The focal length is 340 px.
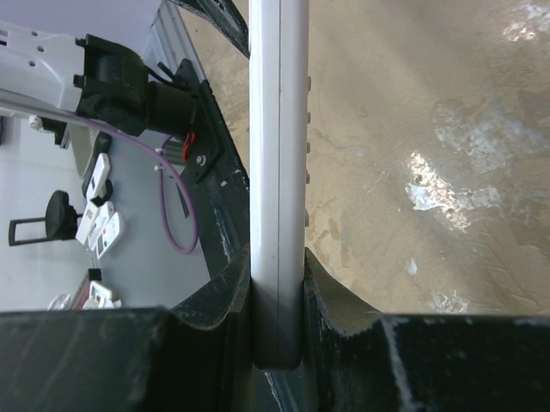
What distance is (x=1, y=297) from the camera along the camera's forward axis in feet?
6.57

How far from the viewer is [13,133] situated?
2554mm

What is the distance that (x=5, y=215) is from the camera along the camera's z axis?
223.9 cm

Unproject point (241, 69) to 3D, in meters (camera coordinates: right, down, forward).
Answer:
(-0.049, -0.170, 0.405)

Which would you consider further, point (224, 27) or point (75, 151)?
point (75, 151)

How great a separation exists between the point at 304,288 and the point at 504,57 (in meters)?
0.19

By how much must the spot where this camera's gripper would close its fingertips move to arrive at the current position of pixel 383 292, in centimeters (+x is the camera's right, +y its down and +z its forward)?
(7.5, 4.0, 9.3)

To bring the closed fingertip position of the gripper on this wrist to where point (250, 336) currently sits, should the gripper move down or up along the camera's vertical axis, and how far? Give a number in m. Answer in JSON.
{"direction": "down", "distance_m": 0.021}

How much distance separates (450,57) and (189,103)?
32.4 centimetres

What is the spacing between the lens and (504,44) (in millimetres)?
196

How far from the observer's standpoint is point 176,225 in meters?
0.48

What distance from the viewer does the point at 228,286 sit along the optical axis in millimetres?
98

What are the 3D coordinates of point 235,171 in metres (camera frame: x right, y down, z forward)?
(-0.053, -0.046, 0.391)

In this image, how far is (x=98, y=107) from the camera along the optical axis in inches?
14.23

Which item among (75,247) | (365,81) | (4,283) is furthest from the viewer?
(75,247)

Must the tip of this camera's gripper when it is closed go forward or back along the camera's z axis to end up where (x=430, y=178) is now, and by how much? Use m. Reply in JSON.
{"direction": "forward", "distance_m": 0.074}

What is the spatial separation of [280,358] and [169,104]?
1.284 feet

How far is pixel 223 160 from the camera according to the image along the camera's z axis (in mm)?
411

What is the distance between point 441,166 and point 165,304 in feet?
1.36

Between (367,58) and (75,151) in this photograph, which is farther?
(75,151)

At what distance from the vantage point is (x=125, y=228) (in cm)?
64.0

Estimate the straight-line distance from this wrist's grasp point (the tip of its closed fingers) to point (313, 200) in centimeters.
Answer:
15.7

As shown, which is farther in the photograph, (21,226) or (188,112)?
(21,226)

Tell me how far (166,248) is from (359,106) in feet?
1.17

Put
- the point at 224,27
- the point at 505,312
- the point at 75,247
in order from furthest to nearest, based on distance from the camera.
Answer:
the point at 75,247
the point at 505,312
the point at 224,27

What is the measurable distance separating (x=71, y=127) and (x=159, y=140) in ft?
2.34

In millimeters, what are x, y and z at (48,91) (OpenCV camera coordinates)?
(-237, -122, 339)
